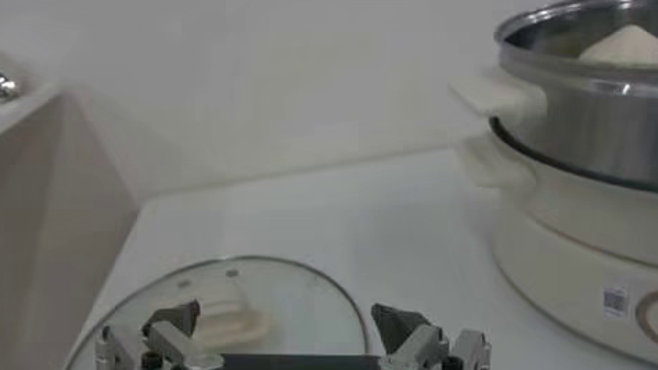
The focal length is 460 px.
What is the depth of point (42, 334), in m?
0.887
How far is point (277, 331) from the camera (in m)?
0.427
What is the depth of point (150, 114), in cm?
67.9
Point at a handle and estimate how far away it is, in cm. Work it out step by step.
Location: (496, 94)
Endpoints: (452, 92), (543, 92)
Span in the image = 543 - 452 = 91 px
Actual span: about 6.3 cm
Distance = focal length * actual span / span in the image = 460 * 6.3 / 91 = 31.8 cm
